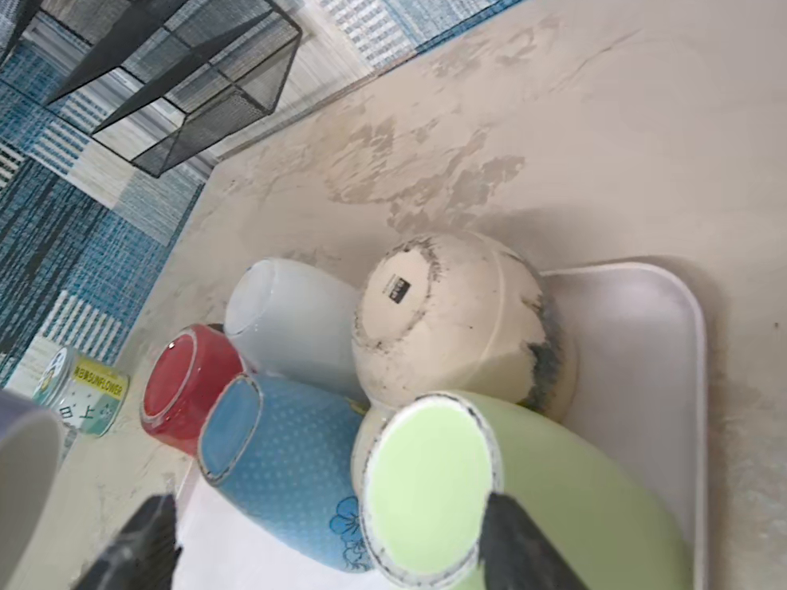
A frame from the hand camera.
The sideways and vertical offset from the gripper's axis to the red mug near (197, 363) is 98 mm to the left and 172 mm down.
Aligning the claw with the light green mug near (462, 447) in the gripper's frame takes 42 mm to the right and 50 mm down.
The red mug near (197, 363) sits 313 mm from the gripper's fingertips.
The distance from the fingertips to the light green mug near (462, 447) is 90 mm.
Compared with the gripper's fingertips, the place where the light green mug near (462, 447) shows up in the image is higher.
